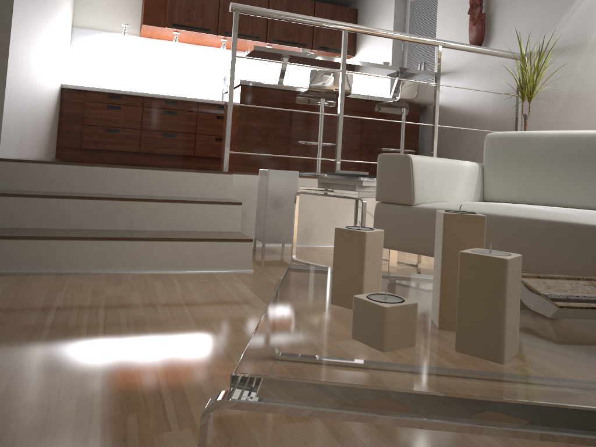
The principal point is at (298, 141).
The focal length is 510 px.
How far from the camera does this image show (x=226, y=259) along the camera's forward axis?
2337 mm

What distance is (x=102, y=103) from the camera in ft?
18.5

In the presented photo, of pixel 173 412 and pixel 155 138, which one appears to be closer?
pixel 173 412

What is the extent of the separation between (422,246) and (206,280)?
2.94 feet

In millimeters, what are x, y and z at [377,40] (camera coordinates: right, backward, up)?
(971, -6230, 1241)

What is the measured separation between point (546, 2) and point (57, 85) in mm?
4493

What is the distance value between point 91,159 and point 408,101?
3.50 m

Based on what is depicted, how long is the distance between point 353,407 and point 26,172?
240cm

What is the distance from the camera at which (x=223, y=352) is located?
1.33m

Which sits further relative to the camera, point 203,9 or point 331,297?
point 203,9

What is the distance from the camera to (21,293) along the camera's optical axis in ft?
5.80

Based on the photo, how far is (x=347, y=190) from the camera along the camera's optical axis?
250 cm

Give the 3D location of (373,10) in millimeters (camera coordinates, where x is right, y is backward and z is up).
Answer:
(951, -6378, 1649)

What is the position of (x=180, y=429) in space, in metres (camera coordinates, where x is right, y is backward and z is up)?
(-0.21, -0.93, -0.52)

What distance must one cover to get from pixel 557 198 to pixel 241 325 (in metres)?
1.48

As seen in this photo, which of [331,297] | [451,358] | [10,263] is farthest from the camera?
[10,263]

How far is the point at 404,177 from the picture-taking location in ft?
6.69

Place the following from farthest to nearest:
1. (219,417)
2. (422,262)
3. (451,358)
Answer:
(422,262)
(219,417)
(451,358)

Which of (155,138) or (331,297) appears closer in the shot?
(331,297)

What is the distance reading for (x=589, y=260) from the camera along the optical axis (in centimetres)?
155

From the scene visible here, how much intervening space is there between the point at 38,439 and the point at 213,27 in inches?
220

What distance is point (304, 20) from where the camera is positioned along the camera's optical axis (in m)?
3.32

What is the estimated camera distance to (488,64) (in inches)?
171
